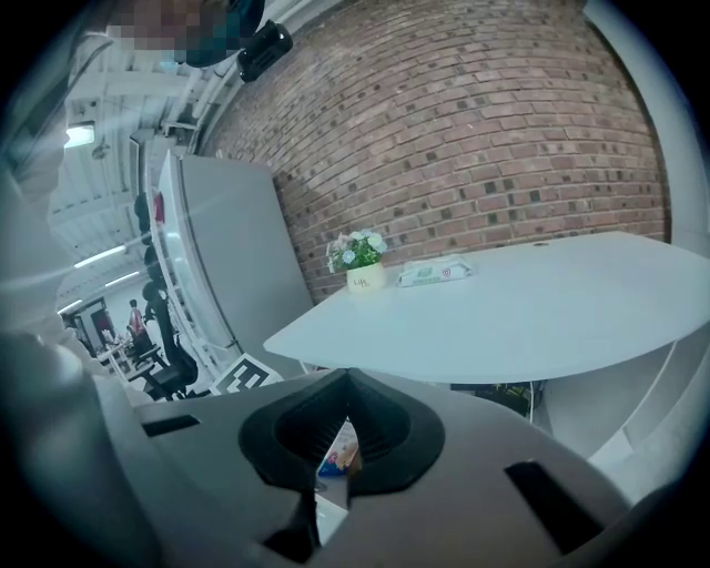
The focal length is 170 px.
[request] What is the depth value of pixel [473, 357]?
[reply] 6.2 in, roughly.
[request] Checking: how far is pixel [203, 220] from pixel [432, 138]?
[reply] I'd say 37.3 in.
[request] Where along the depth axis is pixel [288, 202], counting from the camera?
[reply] The camera is 35.0 in from pixel [288, 202].
